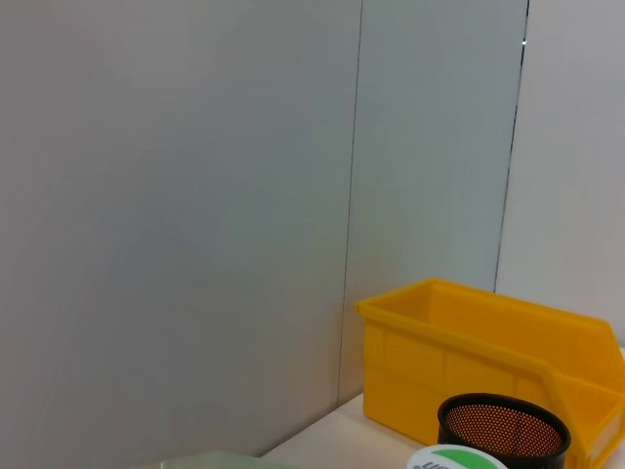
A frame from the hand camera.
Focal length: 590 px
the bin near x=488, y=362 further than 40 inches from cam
Nope.
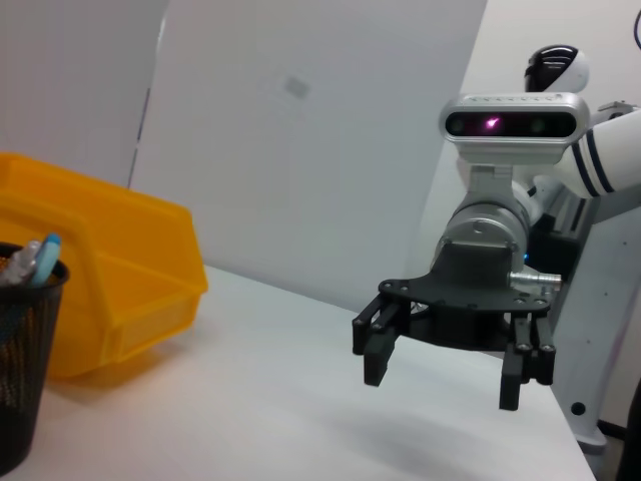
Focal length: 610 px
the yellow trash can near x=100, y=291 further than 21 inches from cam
Nope.
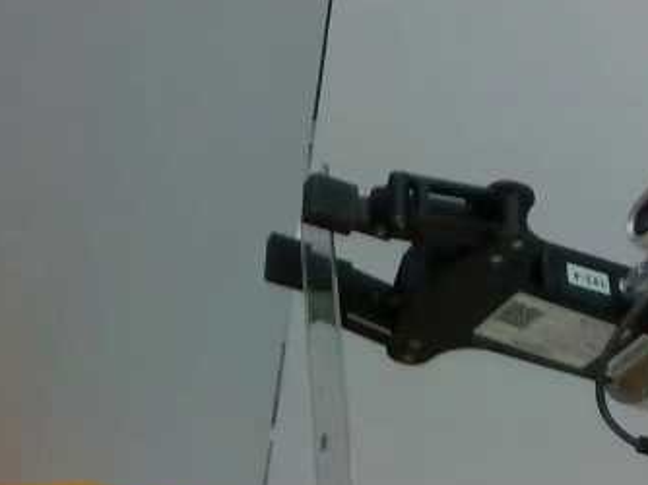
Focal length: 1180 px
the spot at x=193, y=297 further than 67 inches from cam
Nope.
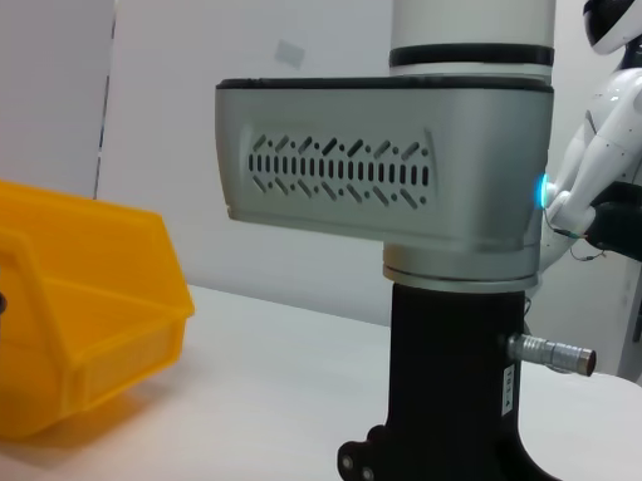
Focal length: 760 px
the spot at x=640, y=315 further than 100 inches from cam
Nope.
